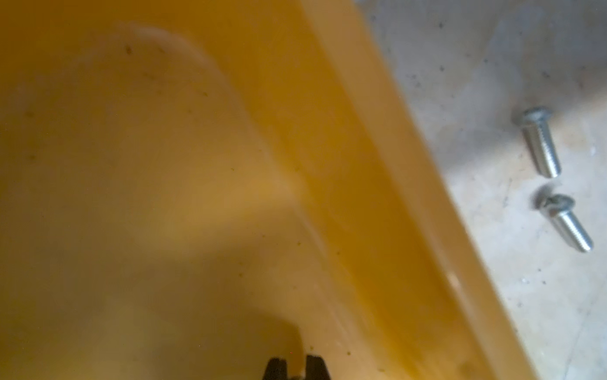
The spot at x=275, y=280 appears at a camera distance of 10.0 centimeters.
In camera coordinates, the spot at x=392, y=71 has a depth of 9.9 centimeters.
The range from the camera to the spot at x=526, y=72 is 10.1 centimeters.
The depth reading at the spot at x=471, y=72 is 10.0 centimeters.
